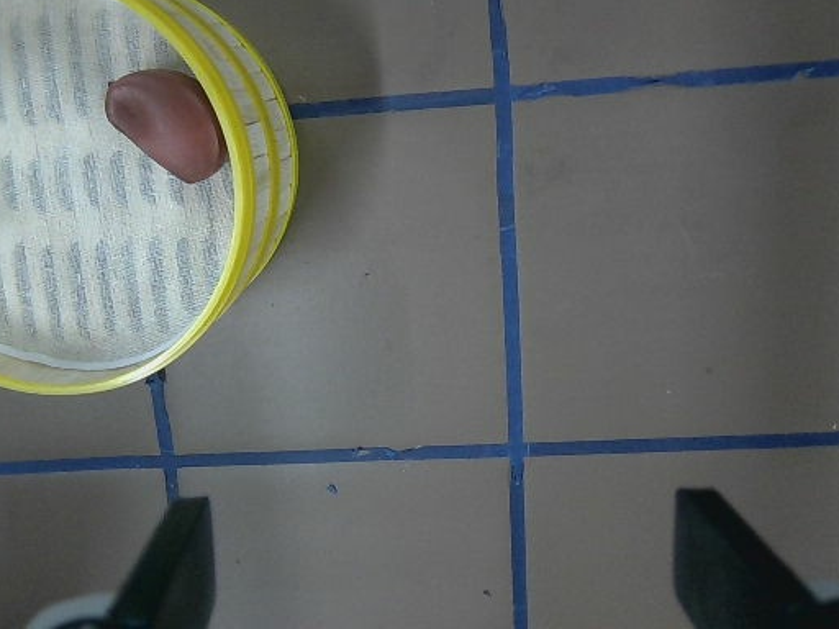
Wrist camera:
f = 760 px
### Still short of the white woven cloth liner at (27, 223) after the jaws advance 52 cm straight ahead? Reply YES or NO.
NO.

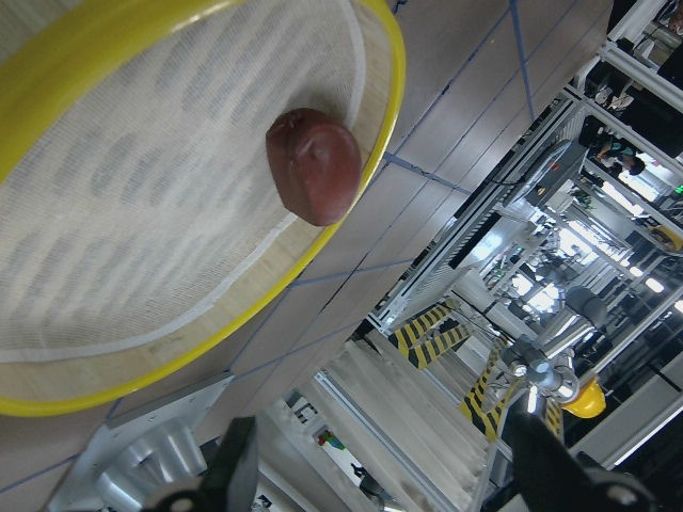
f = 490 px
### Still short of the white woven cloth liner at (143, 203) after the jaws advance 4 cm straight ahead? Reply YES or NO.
YES.

